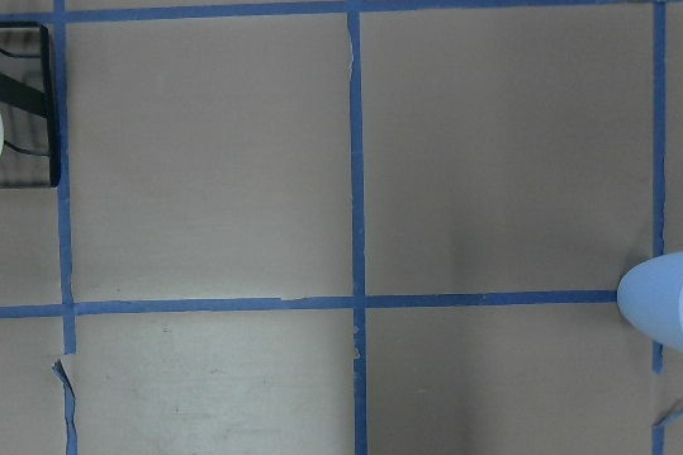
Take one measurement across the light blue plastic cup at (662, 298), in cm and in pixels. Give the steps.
Actual size ~ 6.4 cm
Edge pixels: (662, 255), (662, 344)
Size in the image = 344 - 255 = 89 px
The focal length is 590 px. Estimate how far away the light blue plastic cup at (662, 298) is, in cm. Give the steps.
Distance = focal length * actual size / size in the image = 590 * 6.4 / 89 = 42.4 cm
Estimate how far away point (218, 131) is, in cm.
47.9
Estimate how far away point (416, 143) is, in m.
0.47
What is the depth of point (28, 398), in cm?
49.1
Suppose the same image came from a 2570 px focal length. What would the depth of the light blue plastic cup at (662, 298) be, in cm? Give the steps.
Distance = focal length * actual size / size in the image = 2570 * 6.4 / 89 = 184.8 cm
